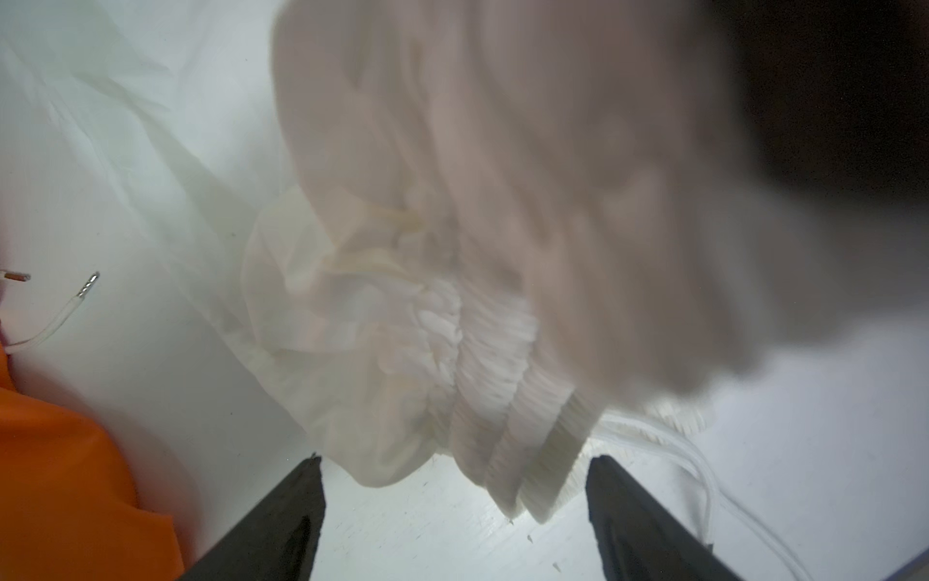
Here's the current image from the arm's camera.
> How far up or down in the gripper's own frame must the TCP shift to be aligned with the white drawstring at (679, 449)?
Down: 2.2 in.
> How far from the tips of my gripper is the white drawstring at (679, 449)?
About 5.2 in.
